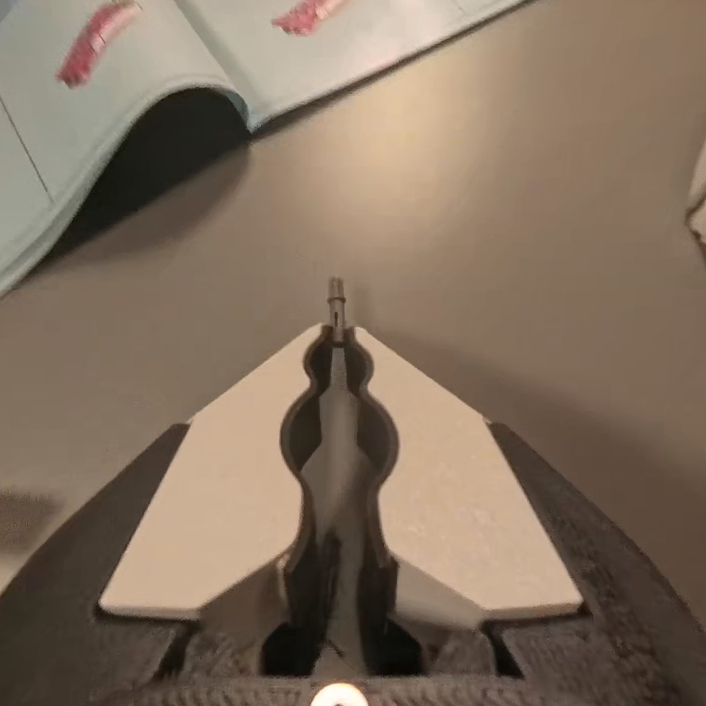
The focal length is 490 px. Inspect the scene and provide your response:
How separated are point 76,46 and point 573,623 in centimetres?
23.3

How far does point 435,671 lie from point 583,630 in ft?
0.06

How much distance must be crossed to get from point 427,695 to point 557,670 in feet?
0.06

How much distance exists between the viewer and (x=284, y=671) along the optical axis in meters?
0.13

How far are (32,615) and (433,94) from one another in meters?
0.21

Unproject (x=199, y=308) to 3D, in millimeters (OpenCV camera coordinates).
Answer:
(-54, -14, 172)

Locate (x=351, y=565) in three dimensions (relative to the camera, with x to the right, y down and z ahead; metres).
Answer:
(-0.001, 0.061, 0.137)

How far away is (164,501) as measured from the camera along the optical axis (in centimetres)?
7.7

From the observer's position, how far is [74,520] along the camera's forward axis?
7.5 cm

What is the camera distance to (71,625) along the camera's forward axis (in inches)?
2.33

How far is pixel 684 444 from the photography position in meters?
0.14

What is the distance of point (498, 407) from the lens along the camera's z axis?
151mm

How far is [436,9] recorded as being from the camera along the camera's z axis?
216mm

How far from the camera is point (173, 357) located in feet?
0.54

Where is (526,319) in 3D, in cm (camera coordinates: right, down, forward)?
(5.6, -1.0, 16.2)

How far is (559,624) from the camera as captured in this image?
0.06m
